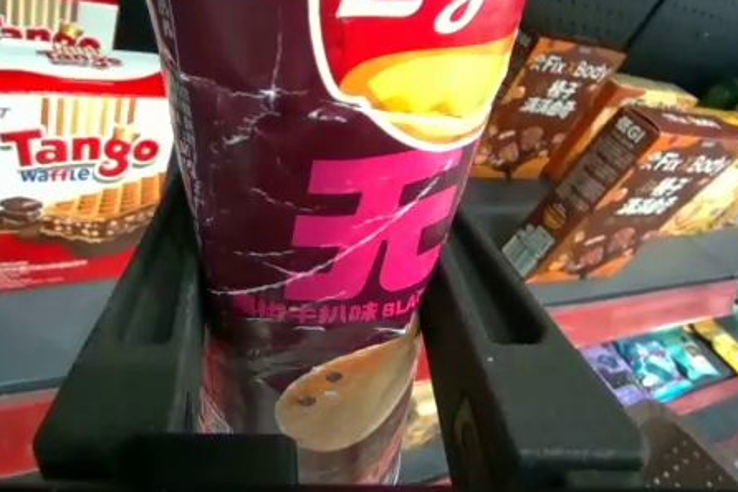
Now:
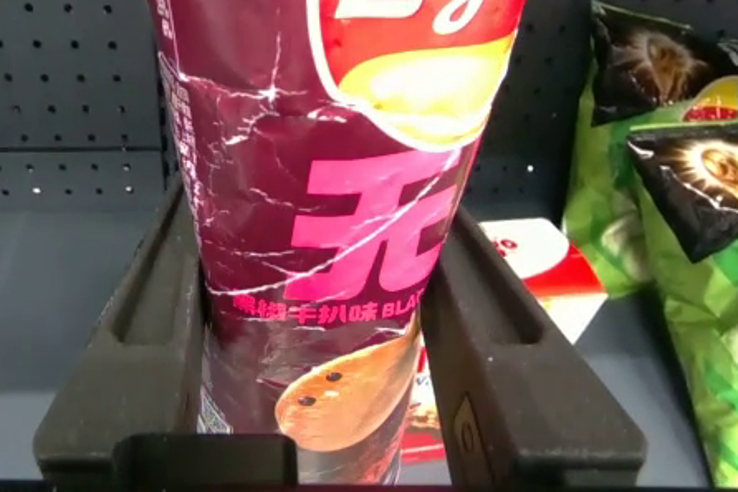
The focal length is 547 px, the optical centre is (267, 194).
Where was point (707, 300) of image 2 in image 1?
hidden
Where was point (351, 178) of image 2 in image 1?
moved
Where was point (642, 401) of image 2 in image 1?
hidden
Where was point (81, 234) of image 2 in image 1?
out of view
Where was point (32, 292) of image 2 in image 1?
out of view
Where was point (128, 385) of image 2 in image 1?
on the gripper
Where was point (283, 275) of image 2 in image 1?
moved
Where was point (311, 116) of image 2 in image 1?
moved
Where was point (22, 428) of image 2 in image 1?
out of view
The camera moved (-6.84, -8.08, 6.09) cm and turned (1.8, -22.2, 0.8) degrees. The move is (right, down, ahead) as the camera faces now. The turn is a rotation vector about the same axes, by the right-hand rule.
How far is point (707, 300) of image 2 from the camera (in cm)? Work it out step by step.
Match in image 1: hidden, so can't triangulate
Estimated depth ≈ 31.8 cm
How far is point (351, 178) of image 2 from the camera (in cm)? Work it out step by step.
Match in image 1: it moved, so can't triangulate
Estimated depth ≈ 7.0 cm
